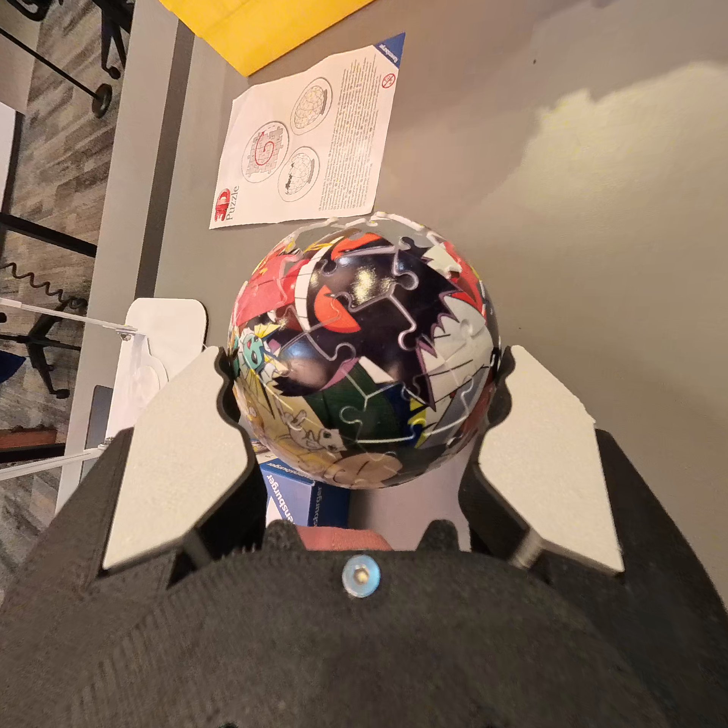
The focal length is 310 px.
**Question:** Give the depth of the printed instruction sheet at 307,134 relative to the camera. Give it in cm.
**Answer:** Around 28.4 centimetres

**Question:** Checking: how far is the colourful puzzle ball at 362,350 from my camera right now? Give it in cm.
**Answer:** Around 9.4 centimetres

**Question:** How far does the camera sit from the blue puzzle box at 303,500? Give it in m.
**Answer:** Around 0.190 metres

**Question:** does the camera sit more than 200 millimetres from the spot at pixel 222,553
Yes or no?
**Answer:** No

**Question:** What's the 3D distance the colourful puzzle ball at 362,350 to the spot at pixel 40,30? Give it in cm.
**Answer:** Around 573.8 centimetres

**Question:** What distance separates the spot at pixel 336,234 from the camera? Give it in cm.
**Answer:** Around 11.0 centimetres

